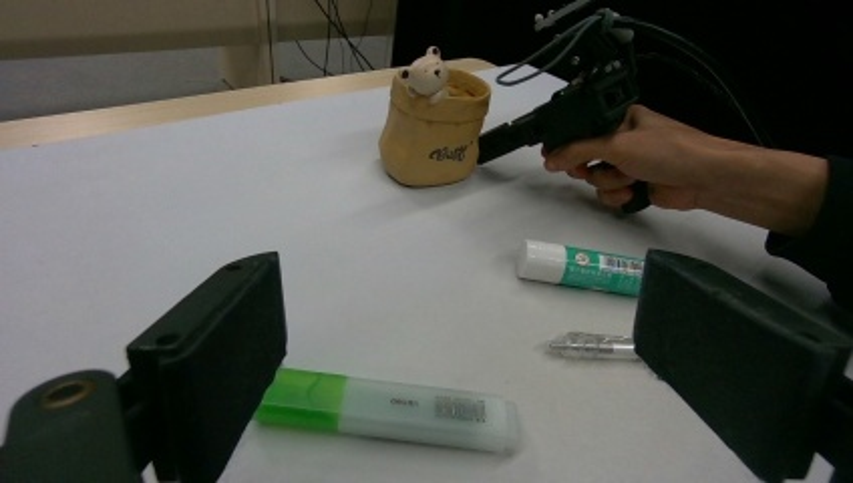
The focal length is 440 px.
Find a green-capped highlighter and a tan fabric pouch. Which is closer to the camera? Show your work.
Green-capped highlighter: at (393, 411), depth ≈ 19.3 cm
Tan fabric pouch: at (433, 129), depth ≈ 33.3 cm
Compare the depths: 19.3 < 33.3
Closer: green-capped highlighter
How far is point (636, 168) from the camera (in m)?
0.314
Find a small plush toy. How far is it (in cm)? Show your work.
Position in the image: (427, 71)
Opposite edges: (416, 61), (441, 93)
Size in pixels = √((441 − 416)² + (93 − 61)²) = 41 px
True size ≈ 2.8 cm
Distance from the camera = focal length × true size ÷ size in pixels = 440 × 2.8 ÷ 41 = 30.0 cm
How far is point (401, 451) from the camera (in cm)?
19.4
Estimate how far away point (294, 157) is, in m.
0.370
